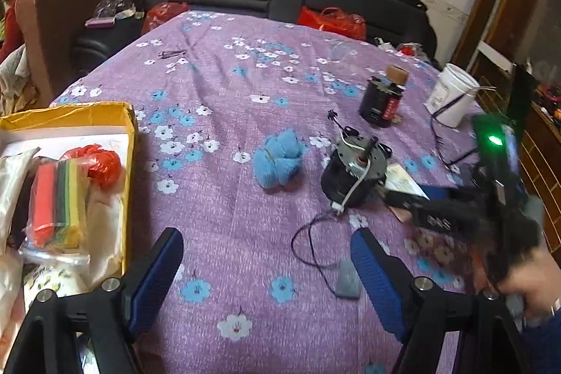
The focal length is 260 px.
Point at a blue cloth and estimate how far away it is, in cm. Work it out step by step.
Location: (279, 159)
Edge pixels: (257, 181), (298, 139)
Size in pixels = √((298 - 257)² + (181 - 139)²) = 59 px
Real size ≈ 5.8 cm
Distance from the camera = focal length · real size / size in pixels = 260 · 5.8 / 59 = 25.6 cm
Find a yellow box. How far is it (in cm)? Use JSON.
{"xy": [71, 125], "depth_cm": 25.1}
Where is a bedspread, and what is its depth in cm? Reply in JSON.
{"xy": [250, 339], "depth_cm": 16.4}
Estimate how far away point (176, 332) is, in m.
0.16
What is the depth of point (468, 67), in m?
1.20
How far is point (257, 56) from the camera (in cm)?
47.6
